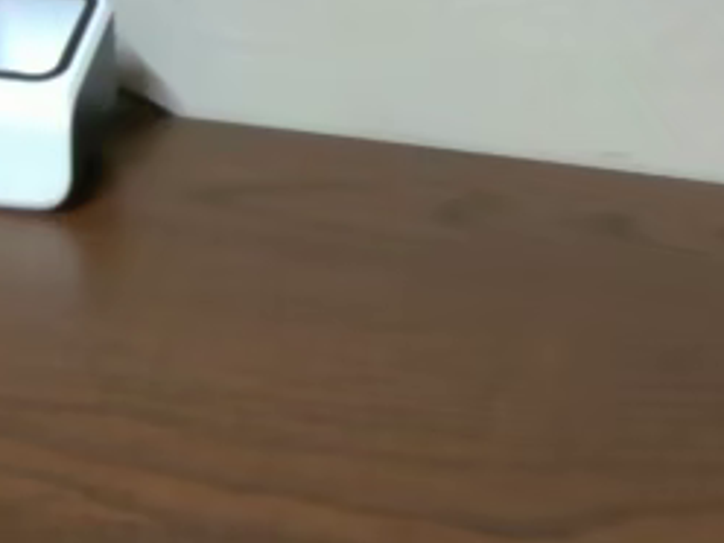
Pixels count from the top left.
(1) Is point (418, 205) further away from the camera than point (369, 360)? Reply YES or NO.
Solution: YES
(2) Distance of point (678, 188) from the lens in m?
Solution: 0.590
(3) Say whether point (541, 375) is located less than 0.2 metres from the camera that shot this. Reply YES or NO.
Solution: NO
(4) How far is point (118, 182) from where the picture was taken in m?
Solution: 0.539
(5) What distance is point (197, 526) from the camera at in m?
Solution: 0.321
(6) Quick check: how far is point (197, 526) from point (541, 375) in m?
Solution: 0.165
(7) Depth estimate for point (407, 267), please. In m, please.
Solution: 0.481
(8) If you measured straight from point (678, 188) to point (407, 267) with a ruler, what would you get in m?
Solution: 0.214
